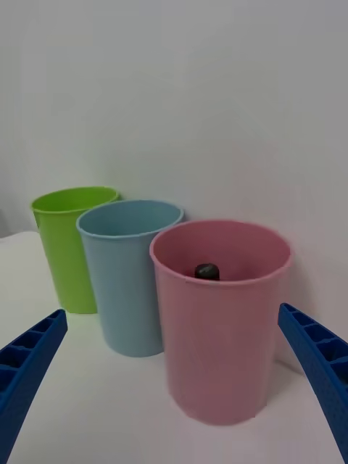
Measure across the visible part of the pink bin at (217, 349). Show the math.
Real size ≈ 26.4 cm
Edges: (216, 220), (243, 420)
Apparent size = √((243 - 216)² + (420 - 220)²) = 202 px
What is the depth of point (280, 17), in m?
0.30
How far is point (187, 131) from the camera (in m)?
0.43
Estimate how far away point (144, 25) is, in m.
0.42
